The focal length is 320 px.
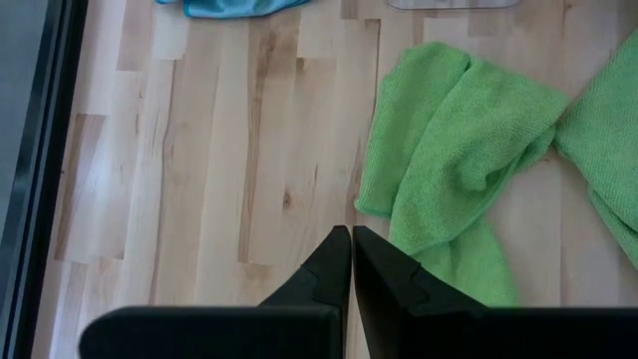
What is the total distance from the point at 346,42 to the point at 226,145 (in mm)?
169

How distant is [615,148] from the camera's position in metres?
0.266

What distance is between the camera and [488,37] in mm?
321

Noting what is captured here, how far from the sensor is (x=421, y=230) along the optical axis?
27.6 centimetres

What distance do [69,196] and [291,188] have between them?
266mm

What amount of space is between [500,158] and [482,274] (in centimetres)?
10.5

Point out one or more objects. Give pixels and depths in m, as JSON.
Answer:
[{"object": "lime green towel", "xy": [454, 159], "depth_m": 0.266}]

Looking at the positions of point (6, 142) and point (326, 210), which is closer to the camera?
point (326, 210)

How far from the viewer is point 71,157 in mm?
377

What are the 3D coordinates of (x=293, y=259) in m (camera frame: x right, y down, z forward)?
(-0.029, 0.078, 0.326)

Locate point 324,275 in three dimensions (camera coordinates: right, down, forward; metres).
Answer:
(0.001, 0.020, 0.069)

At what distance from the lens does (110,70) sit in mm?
382

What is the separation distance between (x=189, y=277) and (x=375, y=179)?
0.220 m

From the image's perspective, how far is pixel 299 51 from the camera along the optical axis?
1.147 feet

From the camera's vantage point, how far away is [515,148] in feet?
0.867

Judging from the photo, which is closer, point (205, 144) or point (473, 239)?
point (473, 239)

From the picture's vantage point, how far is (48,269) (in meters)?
0.365
